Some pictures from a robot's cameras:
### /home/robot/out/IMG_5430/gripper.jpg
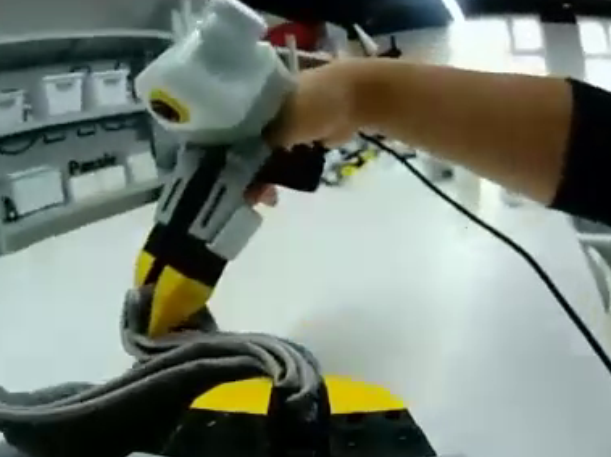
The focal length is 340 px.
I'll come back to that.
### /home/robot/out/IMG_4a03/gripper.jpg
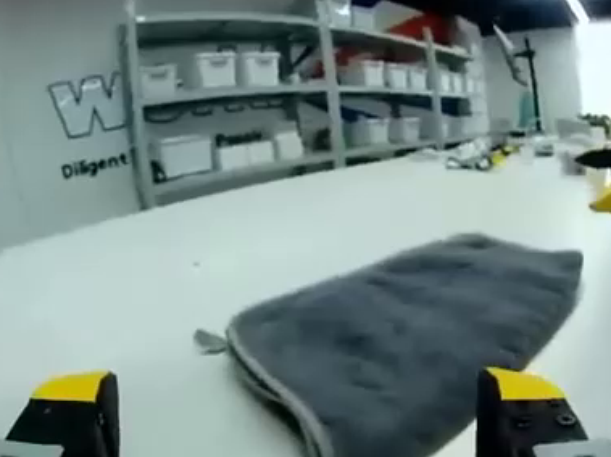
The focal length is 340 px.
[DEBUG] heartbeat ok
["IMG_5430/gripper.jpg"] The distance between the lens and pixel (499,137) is 0.21 metres.
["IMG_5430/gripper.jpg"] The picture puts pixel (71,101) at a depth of 1.61 metres.
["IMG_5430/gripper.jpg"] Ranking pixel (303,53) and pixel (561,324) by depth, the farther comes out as pixel (303,53).
